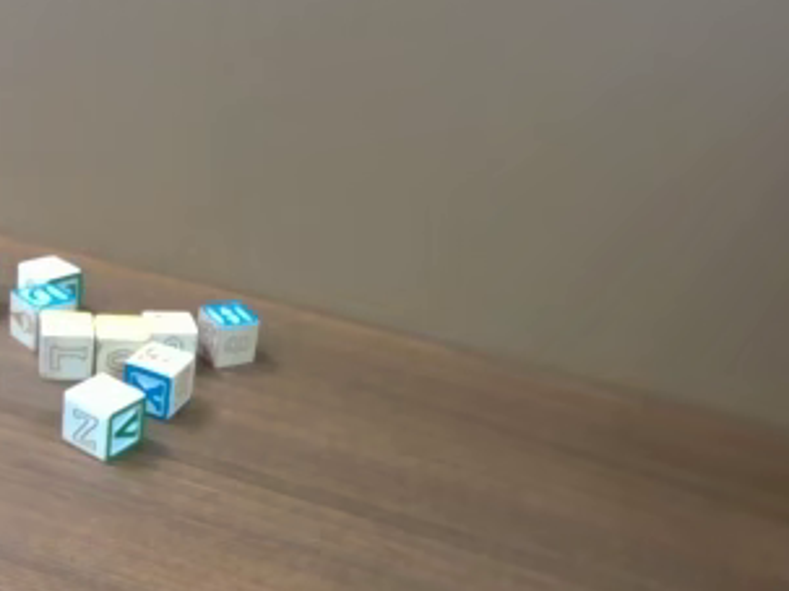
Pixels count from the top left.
depth of the pale bird-marked cube at (x=102, y=415)
Reply in plain English.
Answer:
41.9 cm, roughly.
How much is the width of the pale bird-marked cube at (x=102, y=415)? Reply in plain English.
Answer:
It's about 4.0 cm across.
